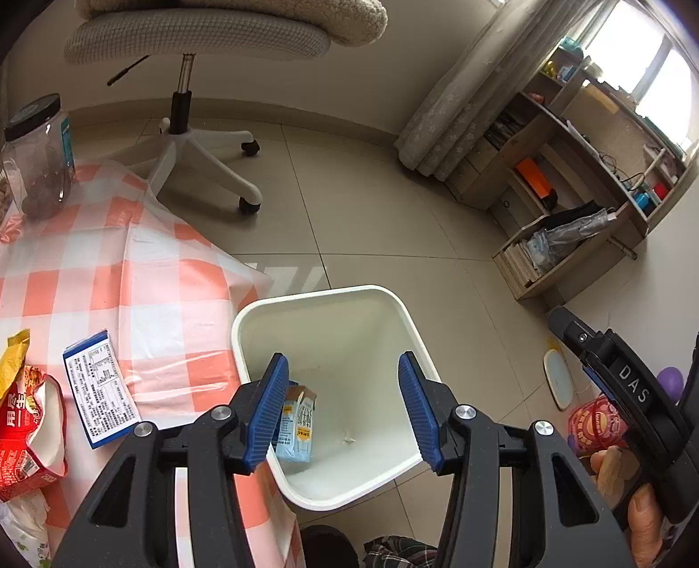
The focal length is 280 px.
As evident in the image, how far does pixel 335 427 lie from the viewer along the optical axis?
471 millimetres

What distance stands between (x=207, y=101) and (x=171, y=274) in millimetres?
1027

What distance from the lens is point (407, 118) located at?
123.2cm

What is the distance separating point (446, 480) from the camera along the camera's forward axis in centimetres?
50.2

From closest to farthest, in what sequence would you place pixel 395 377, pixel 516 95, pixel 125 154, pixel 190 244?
pixel 190 244
pixel 395 377
pixel 125 154
pixel 516 95

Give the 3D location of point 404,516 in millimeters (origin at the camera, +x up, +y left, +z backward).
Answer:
(-487, -121, -419)

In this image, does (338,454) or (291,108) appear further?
(291,108)

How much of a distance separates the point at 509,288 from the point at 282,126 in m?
1.248

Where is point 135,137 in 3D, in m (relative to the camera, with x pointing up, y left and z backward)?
(0.550, 0.784, -0.678)

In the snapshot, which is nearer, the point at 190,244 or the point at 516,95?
the point at 190,244

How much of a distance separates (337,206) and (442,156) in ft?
2.122

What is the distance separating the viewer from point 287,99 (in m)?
0.986

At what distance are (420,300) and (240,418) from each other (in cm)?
76.9

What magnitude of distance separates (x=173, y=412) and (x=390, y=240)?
80.7 cm

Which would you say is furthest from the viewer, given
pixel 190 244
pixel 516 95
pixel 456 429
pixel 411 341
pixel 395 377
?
pixel 516 95

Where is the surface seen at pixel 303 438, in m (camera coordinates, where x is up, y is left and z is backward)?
(-0.230, 0.068, -0.364)

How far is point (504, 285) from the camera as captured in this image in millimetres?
1105

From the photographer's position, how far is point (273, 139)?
0.967 metres

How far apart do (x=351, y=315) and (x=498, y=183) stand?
1358 millimetres

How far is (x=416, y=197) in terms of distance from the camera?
1.163 meters

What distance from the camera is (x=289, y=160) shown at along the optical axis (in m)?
0.921

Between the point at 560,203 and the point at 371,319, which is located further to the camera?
the point at 560,203

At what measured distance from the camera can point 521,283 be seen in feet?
3.458
